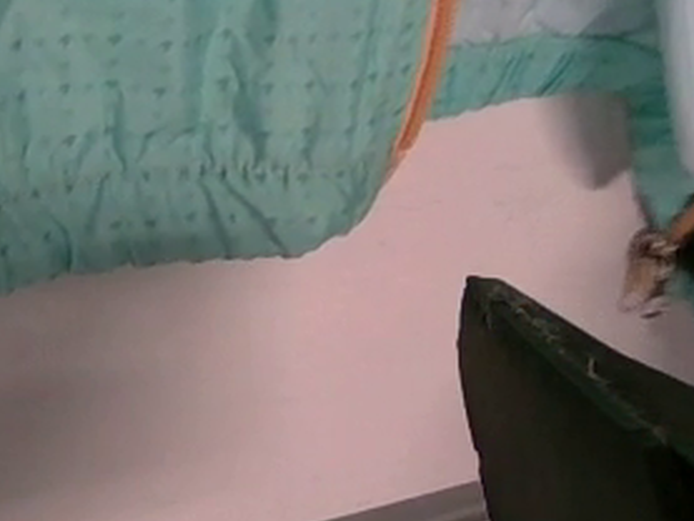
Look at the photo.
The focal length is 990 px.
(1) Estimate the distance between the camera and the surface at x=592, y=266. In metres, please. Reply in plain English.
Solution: Approximately 0.300 m.
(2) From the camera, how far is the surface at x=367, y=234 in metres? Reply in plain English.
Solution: The camera is 0.244 m from the surface at x=367, y=234.
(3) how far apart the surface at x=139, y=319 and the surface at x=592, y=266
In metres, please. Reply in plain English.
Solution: That's roughly 0.145 m.
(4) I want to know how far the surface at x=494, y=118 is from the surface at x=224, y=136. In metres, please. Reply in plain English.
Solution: Approximately 0.084 m.
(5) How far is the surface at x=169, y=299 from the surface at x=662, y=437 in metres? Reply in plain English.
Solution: Roughly 0.145 m in a straight line.
